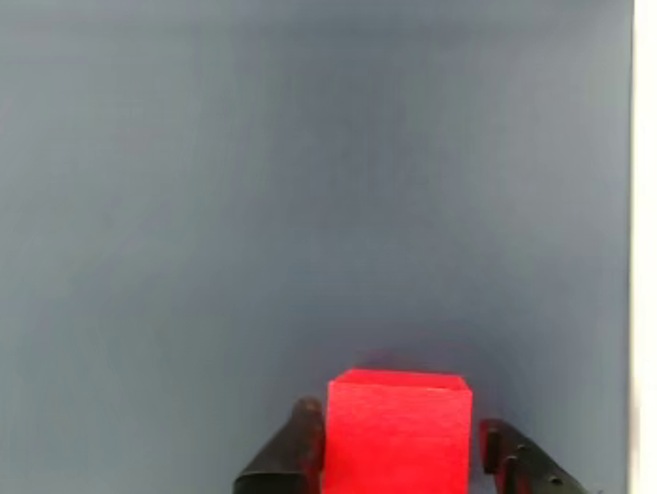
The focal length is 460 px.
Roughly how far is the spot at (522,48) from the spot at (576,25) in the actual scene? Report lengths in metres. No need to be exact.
Estimated: 0.02 m.
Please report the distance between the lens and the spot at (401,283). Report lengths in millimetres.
Approximately 167 mm.
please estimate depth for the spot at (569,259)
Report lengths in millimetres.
It's roughly 158 mm from the lens.
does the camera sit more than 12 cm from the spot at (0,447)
yep
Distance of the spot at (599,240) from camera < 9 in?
yep
